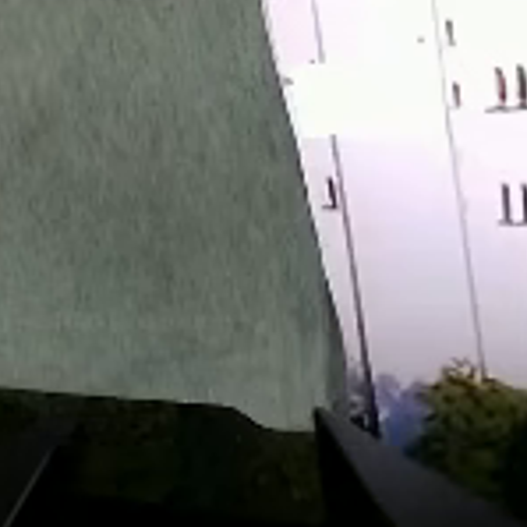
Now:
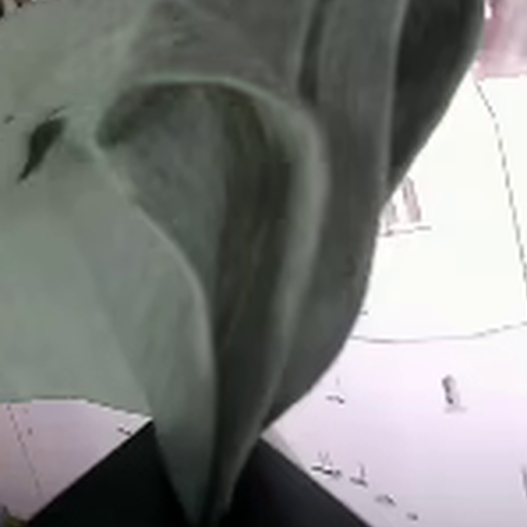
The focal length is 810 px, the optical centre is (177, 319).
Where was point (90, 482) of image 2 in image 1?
on the gripper
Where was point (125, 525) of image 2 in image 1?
on the gripper
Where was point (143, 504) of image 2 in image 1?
on the gripper
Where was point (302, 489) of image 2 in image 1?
on the gripper
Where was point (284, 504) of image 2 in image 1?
on the gripper
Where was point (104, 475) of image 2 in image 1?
on the gripper
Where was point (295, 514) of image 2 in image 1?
on the gripper
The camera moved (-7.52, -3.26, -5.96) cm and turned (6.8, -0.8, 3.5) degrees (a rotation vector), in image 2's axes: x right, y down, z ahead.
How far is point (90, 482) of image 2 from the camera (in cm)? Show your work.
Same point in image 1: it moves with the camera, so can't triangulate
Depth by eye ≈ 14.8 cm
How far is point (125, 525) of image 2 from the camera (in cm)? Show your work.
Same point in image 1: it moves with the camera, so can't triangulate
Depth by eye ≈ 13.0 cm
